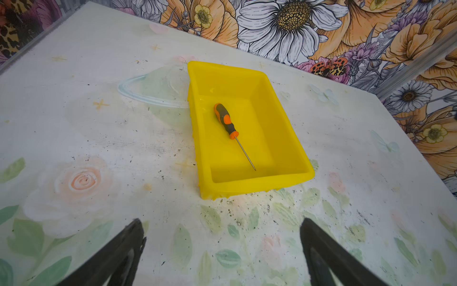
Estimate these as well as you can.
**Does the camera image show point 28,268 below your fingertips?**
Yes

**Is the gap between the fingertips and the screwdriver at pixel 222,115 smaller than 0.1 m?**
No

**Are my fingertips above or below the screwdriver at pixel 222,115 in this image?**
Below

